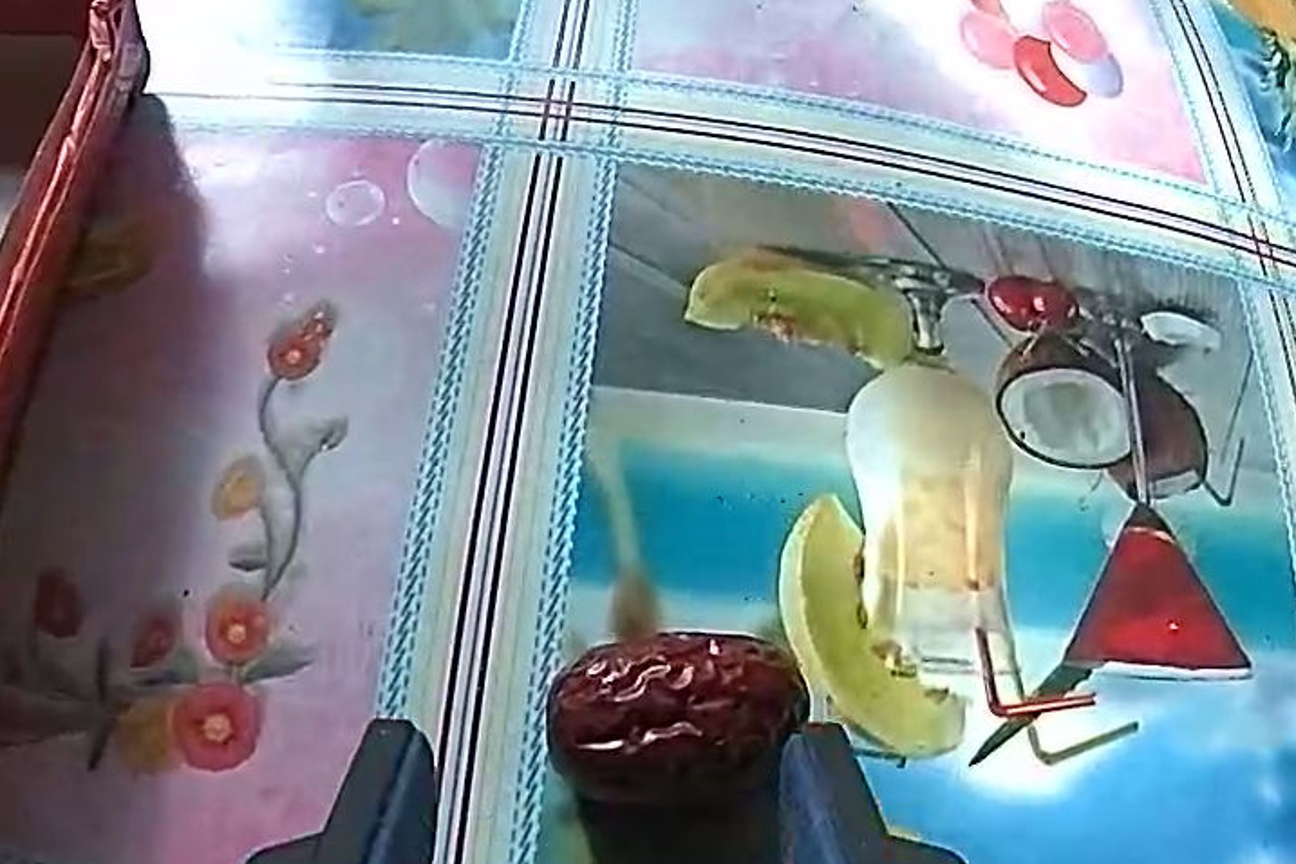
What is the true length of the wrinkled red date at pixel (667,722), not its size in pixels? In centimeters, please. Best guess, 3.1 cm.
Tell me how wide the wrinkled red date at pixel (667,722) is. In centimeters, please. I'd put it at 2.1 cm.
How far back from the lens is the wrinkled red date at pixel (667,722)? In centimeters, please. Around 12.5 cm.
